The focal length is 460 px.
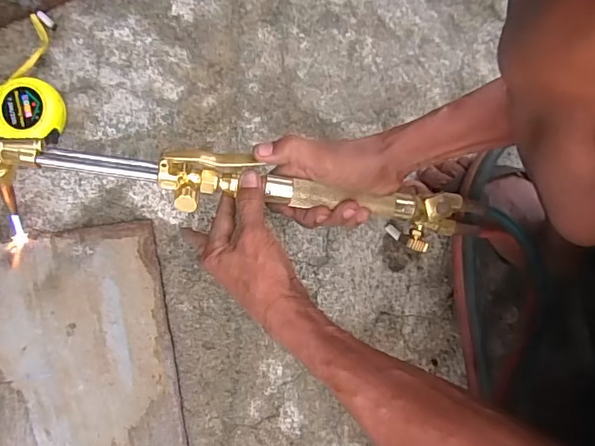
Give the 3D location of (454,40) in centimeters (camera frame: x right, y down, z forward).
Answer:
(18.9, -22.4, 60.1)

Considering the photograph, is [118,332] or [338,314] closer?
[118,332]

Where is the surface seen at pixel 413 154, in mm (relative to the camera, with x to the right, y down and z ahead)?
(99, -59, 419)

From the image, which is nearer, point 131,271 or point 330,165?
point 330,165

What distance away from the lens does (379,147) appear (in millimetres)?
419

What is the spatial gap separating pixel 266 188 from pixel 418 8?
33.7 cm

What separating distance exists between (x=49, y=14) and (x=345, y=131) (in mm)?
391

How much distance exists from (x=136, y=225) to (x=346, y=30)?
35.2 cm

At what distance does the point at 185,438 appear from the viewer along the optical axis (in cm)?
49.8

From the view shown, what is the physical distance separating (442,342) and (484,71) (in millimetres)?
334

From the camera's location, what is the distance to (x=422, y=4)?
1.980ft

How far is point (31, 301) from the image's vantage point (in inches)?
18.56

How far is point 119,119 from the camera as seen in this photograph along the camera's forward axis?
1.779 feet

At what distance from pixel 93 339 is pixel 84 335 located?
1.1cm

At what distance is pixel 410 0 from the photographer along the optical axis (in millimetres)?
602

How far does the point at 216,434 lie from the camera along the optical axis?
50.9cm

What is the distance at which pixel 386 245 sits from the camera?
0.563m

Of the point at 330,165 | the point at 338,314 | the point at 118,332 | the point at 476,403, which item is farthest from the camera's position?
the point at 338,314

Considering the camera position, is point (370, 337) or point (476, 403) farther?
point (370, 337)

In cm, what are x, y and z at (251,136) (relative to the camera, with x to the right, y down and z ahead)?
(-5.8, -10.4, 55.9)

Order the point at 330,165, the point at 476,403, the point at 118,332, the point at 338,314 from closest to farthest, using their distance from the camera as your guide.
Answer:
the point at 476,403
the point at 330,165
the point at 118,332
the point at 338,314

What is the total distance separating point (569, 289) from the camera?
55.4 cm

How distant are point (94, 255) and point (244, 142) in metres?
0.221
